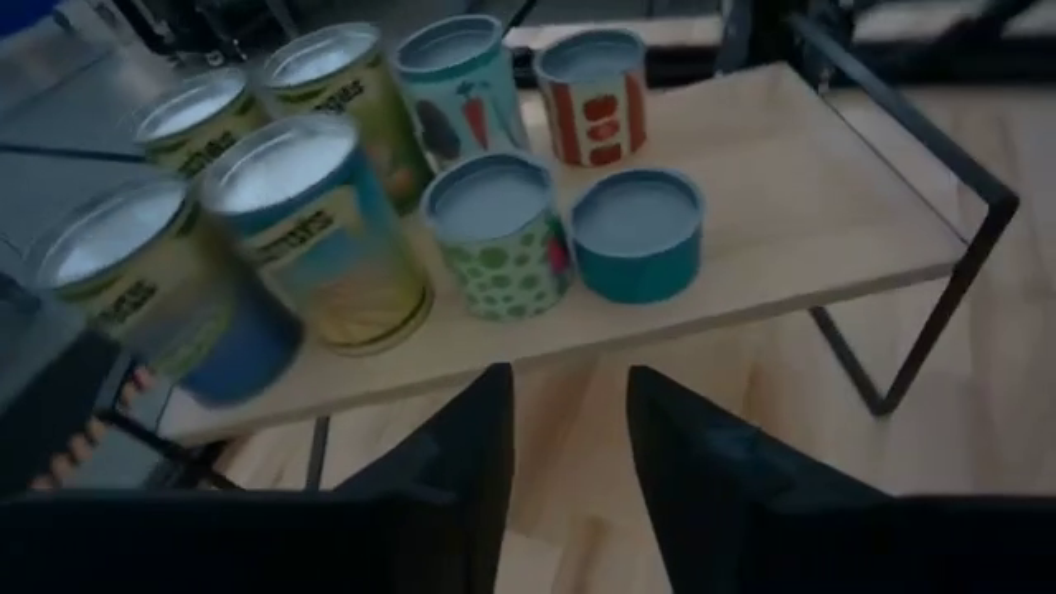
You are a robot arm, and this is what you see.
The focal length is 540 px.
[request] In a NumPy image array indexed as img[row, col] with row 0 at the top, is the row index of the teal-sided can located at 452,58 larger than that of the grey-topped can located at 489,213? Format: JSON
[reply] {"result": "no"}
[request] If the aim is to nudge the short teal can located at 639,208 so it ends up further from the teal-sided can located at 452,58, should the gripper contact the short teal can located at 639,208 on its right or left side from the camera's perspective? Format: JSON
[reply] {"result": "left"}
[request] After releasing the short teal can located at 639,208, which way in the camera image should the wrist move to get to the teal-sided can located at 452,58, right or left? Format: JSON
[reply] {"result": "left"}
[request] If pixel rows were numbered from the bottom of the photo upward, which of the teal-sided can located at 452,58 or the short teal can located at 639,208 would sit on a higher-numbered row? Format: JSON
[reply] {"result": "the teal-sided can"}
